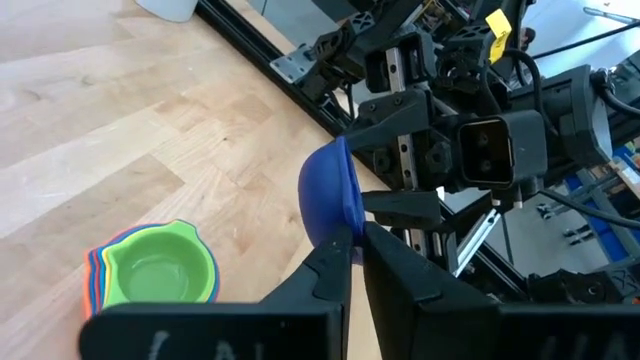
What is the depth gap between the gripper fingertips and the green cup @ (161, 266), along the approach direction only, in cm?
About 9.8 cm
Determine the lateral and vertical displacement of the end effector required to align it with the green cup @ (161, 266) in the end effector's frame. Measure in cm.
Left by 12.5 cm; down by 7.8 cm
